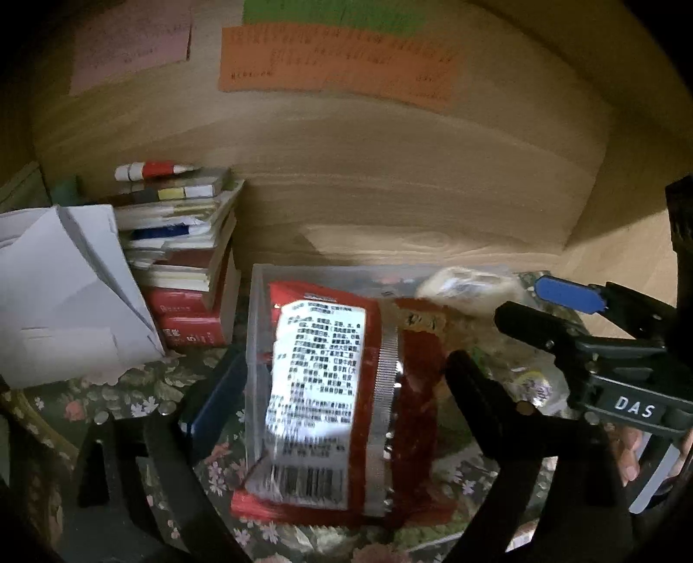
[request] State how much farther from the camera the wood-grain back wall at (390, 173) is than the red-and-white marker at (151, 170). (in millimeters) A rough figure will do.
[reply] 71 millimeters
[request] Looking at this photo, what's the depth of the point at (215, 467) in millimeters? A rough figure will do.
[reply] 135 millimeters
[request] Can you see whether the point at (332, 72) or the point at (283, 348) is farther from the camera?
[reply] the point at (332, 72)
